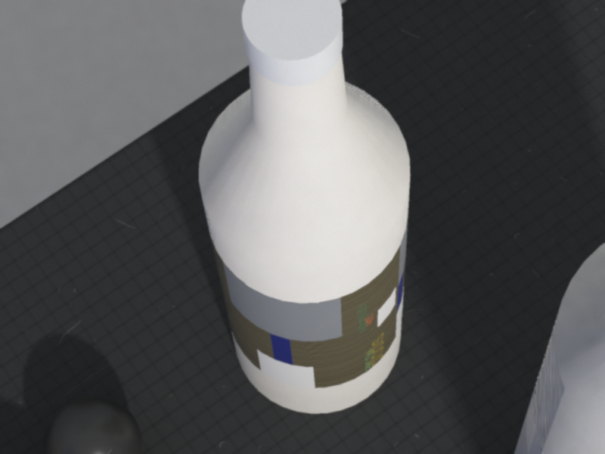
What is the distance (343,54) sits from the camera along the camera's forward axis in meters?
0.862

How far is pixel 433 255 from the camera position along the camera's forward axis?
0.822 m

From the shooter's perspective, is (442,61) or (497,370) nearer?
(497,370)

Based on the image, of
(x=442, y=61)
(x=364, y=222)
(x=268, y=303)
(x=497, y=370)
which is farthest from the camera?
(x=442, y=61)

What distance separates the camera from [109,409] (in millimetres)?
761

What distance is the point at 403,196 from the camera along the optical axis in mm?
631

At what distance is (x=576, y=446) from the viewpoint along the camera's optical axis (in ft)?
1.891

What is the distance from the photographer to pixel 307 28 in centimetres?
52.9

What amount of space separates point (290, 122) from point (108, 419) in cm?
23.7

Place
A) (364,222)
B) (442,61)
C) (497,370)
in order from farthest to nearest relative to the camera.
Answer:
1. (442,61)
2. (497,370)
3. (364,222)

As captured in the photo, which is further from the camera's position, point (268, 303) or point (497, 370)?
point (497, 370)

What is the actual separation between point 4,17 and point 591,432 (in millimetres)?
1115

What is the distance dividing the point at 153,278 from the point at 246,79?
11.0 centimetres

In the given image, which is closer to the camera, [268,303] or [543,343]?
[268,303]

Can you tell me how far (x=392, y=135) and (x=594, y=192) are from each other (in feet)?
0.753

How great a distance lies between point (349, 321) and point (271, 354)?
5.4 centimetres

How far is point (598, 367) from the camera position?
0.541 metres

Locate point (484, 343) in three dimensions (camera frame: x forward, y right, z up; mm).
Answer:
(806, 83, -53)

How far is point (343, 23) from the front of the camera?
0.869 m

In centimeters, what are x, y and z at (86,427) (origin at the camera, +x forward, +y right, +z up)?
(75.3, -9.2, -8.5)

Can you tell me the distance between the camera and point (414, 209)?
0.831 m

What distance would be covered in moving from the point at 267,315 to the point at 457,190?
183 mm

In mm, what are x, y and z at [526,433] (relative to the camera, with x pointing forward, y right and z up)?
(660, 83, -77)
